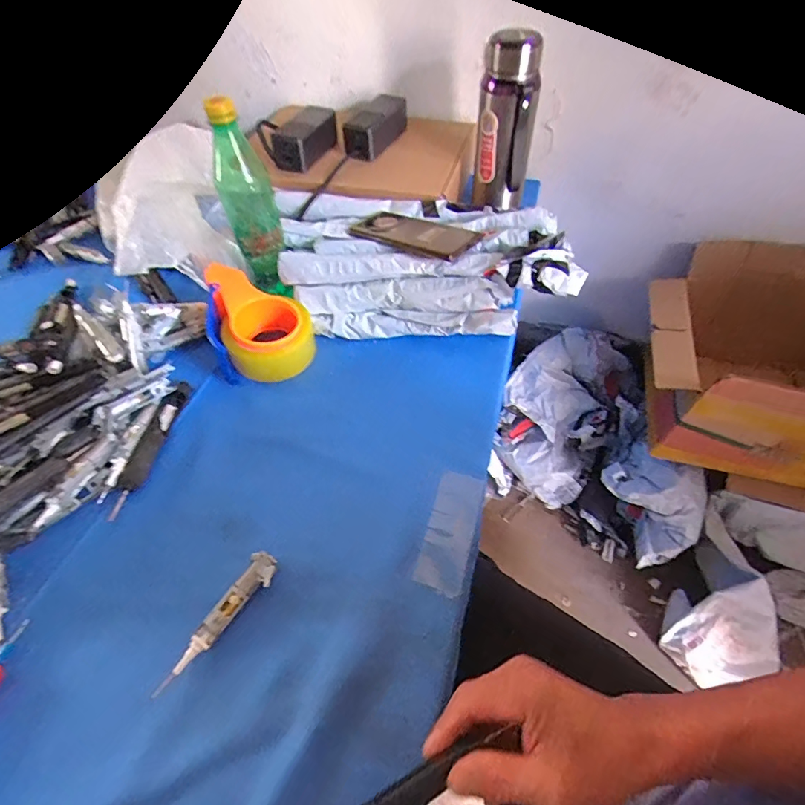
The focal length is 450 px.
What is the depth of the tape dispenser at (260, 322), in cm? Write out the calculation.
Opposite edges: (243, 272), (244, 377)
Physical size across the line of sight ≈ 13.0 cm
Size in the image = √((244 - 243)² + (377 - 272)²) = 105 px
Distance from the camera = focal length · physical size / size in the image = 450 · 13.0 / 105 = 55.7 cm
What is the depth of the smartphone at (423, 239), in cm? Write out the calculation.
Opposite edges: (353, 224), (472, 247)
Physical size across the line of sight ≈ 15.7 cm
Size in the image = √((472 - 353)² + (247 - 224)²) = 121 px
Distance from the camera = focal length · physical size / size in the image = 450 · 15.7 / 121 = 58.4 cm
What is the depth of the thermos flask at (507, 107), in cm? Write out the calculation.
Opposite edges: (515, 27), (499, 210)
Physical size across the line of sight ≈ 26.5 cm
Size in the image = √((515 - 499)² + (210 - 27)²) = 184 px
Distance from the camera = focal length · physical size / size in the image = 450 · 26.5 / 184 = 64.8 cm
